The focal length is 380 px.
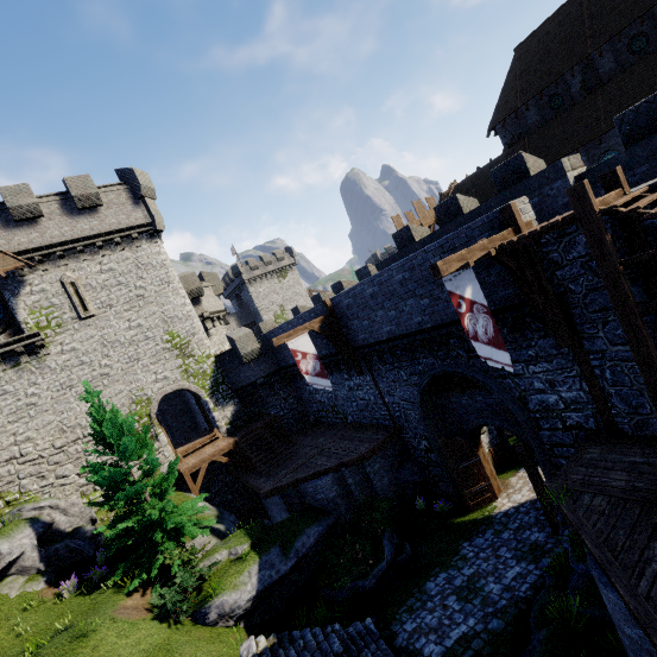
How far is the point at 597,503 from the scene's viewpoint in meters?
8.16

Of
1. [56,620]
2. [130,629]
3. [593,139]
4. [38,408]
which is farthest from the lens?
[593,139]

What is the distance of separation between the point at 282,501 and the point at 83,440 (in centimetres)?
1147

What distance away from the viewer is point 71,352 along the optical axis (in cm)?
2192

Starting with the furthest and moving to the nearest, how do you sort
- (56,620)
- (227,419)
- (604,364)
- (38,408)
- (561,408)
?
(227,419), (38,408), (56,620), (561,408), (604,364)

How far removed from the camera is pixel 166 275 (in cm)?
2506

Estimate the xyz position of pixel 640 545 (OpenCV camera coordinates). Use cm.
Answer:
(585, 407, 674)

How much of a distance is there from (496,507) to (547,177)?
12.9 metres

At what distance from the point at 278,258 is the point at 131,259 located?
4080 centimetres

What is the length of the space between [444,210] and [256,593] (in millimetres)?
16408

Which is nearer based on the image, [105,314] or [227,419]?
[105,314]

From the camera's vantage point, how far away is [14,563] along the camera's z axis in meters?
14.7

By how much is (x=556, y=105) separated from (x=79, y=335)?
39712mm

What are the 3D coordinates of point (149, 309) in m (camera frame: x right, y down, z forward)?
(-11.02, -1.14, 24.17)

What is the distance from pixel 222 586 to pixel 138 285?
17.8 meters

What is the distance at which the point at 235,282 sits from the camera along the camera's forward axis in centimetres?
6286

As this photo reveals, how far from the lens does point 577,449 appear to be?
10158mm

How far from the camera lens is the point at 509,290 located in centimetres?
1049

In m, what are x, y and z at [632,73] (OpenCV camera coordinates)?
(21.27, -17.80, 25.69)

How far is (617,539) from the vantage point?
23.2 ft

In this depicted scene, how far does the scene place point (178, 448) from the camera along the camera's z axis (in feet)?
81.5

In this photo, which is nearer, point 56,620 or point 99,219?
point 56,620

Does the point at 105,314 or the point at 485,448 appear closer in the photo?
the point at 485,448
